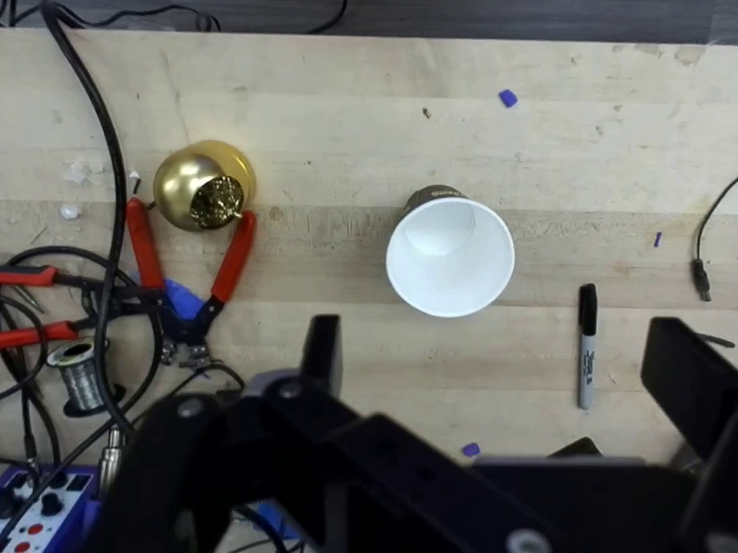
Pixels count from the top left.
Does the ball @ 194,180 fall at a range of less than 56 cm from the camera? yes
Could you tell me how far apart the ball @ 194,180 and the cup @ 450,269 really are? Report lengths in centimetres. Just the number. 21.1
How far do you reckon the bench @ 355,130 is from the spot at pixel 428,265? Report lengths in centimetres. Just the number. 12.7
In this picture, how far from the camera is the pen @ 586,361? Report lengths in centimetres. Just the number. 52.7
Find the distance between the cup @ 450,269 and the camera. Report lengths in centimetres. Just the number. 46.6
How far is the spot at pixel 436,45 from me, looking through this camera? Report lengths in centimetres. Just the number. 44.1
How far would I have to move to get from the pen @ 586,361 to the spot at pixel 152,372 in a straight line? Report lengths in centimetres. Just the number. 40.7
